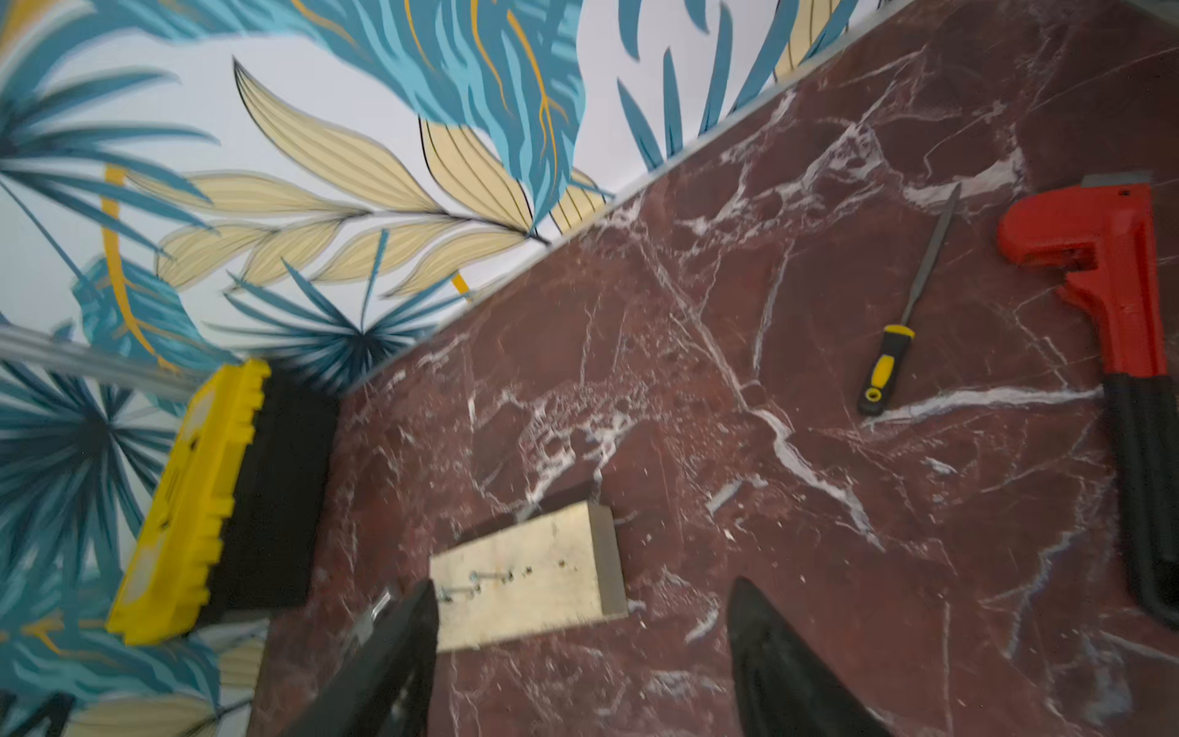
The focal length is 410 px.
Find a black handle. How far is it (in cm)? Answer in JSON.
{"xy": [878, 387], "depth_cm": 27.5}
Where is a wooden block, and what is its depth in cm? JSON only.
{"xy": [554, 556], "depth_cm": 34.7}
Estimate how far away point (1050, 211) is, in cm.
25.0
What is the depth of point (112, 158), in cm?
43.9
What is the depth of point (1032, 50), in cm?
30.3
